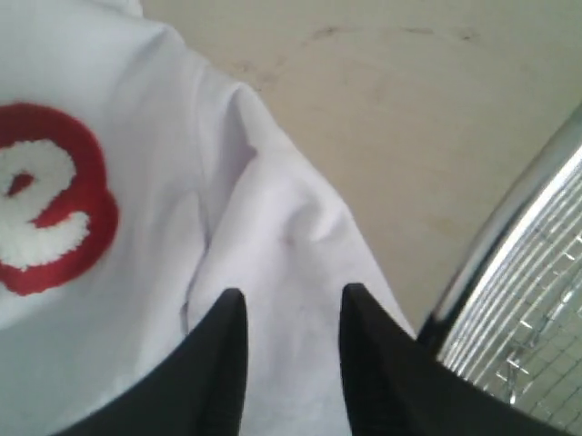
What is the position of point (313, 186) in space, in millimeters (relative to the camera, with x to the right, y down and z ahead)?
(8, -5, 152)

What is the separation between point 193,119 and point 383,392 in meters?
0.11

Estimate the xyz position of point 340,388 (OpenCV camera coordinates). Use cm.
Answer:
(1.9, 7.1, 17.0)

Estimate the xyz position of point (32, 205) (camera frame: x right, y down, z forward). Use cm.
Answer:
(-9.1, 0.2, 15.9)

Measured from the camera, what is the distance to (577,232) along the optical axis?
0.15 metres

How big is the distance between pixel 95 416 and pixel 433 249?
0.419 feet

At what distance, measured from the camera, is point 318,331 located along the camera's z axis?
16.9 cm

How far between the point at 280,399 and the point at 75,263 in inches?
3.78

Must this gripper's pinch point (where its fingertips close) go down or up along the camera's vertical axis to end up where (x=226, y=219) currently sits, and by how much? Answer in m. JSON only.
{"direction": "up", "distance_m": 0.027}

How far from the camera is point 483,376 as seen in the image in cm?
16.2

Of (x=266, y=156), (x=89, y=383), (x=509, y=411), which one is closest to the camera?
(x=509, y=411)

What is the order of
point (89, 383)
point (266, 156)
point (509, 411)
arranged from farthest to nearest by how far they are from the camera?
1. point (89, 383)
2. point (266, 156)
3. point (509, 411)

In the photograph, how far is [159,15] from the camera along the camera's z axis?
182 mm

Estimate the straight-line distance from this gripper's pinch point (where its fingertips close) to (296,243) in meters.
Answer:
0.04

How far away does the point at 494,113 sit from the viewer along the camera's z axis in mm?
155

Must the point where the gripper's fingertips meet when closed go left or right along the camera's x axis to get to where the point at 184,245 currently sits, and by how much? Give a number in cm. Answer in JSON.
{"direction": "left", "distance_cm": 3.9}

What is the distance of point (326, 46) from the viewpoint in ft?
0.55

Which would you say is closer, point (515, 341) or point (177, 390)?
point (177, 390)

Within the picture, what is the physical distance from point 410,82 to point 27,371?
0.21 metres

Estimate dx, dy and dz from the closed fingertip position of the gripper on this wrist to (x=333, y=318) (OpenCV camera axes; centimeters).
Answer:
(1.5, 1.0, 4.5)

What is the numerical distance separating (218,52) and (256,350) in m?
0.12

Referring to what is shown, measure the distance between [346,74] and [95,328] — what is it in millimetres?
147

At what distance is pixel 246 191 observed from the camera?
0.15 meters

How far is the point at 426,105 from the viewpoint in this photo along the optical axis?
0.16 m

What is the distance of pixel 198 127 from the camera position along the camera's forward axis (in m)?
0.15

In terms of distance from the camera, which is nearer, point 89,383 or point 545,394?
point 545,394

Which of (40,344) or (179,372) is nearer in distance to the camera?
(179,372)
